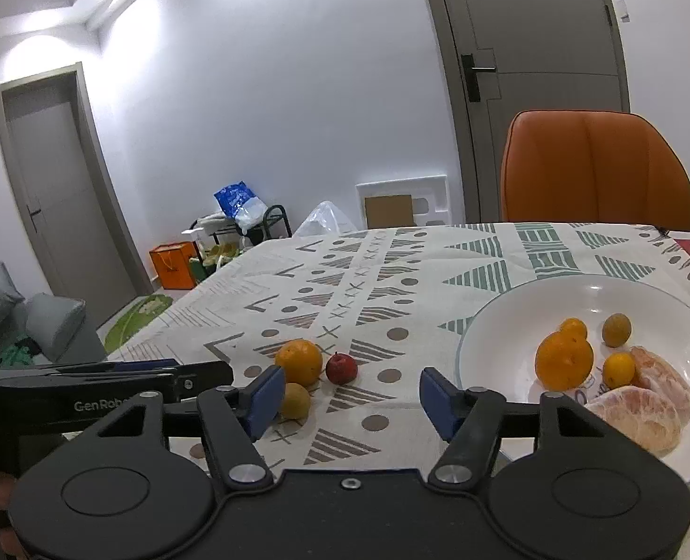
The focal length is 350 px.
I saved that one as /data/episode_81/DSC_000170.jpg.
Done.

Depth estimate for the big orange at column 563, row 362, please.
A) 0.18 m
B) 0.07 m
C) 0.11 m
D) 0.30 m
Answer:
A
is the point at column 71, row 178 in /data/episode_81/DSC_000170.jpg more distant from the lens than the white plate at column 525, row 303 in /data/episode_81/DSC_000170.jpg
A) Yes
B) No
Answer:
A
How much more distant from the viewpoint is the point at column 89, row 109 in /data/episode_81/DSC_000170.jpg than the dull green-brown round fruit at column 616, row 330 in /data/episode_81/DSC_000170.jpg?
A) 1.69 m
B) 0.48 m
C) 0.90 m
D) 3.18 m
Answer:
A
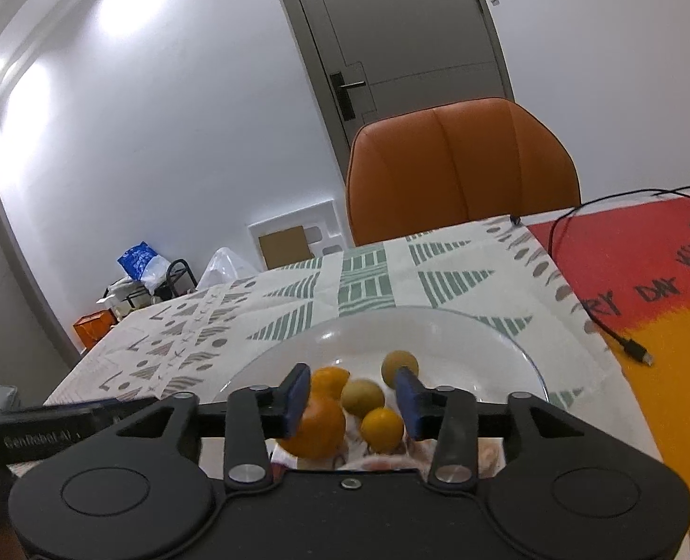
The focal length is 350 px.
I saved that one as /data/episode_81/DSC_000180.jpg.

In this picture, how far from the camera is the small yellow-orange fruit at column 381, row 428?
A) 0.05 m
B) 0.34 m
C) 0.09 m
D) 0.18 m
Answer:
D
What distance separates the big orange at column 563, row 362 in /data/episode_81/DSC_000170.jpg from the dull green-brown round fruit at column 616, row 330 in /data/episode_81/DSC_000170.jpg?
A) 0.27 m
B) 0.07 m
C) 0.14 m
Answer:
B
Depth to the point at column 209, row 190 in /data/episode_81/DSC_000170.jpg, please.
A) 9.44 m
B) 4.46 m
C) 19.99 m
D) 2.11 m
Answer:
D
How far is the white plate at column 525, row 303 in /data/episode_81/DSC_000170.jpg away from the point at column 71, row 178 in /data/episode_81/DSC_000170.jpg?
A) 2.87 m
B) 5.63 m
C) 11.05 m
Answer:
A
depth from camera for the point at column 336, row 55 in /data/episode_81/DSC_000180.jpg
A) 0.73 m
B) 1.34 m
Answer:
B
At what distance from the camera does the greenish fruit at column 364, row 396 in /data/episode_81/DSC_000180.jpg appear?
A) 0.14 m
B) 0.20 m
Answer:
B
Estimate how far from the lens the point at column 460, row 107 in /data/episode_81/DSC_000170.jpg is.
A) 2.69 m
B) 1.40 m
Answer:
B
